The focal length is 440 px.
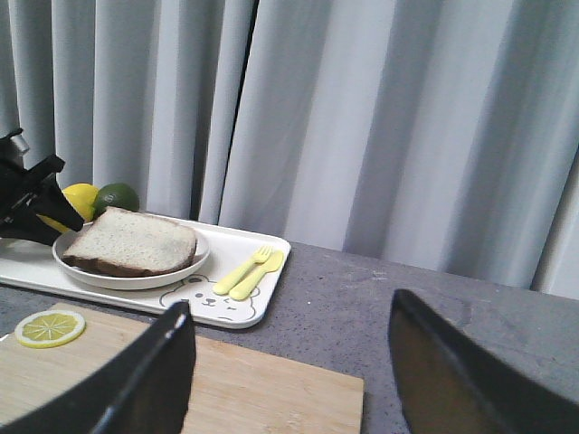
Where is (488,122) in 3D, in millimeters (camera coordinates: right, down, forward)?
(292, -127, 664)

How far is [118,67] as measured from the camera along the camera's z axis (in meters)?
0.763

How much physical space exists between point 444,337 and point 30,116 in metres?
0.905

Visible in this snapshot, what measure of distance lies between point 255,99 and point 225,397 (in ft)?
1.565

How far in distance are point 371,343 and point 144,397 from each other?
0.452m

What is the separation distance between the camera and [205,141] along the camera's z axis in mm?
788

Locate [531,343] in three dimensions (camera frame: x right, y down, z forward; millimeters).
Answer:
(292, 165, 546)

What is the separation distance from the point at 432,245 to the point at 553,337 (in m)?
0.222

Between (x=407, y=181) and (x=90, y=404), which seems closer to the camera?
(x=90, y=404)

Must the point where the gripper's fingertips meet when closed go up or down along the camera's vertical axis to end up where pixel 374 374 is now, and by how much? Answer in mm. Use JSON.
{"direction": "down", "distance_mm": 139}

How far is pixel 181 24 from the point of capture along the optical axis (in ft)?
2.295

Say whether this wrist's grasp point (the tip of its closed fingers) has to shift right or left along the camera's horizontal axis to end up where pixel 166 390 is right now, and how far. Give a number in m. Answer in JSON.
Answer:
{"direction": "left", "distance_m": 0.028}

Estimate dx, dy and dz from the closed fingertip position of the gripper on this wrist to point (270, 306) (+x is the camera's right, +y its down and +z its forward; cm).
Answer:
(-2.8, 9.2, 43.8)

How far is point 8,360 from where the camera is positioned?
0.383m

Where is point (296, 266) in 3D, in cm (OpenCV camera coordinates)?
(0.6, 8.9, 67.2)

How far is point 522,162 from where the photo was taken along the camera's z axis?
0.689m

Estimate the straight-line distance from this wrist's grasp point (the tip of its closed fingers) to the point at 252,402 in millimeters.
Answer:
290

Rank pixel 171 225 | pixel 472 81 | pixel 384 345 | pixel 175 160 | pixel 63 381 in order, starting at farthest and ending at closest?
pixel 175 160
pixel 472 81
pixel 171 225
pixel 384 345
pixel 63 381

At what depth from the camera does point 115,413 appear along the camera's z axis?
0.238 feet

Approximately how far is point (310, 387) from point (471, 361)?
0.348m

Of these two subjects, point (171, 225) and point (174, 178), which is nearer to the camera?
point (171, 225)

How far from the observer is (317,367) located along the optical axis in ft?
1.401

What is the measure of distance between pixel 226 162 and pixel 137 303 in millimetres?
337

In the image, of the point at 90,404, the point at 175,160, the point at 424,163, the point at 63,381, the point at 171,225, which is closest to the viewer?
the point at 90,404

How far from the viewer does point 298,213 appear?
78.5 centimetres

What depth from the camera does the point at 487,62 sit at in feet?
2.080
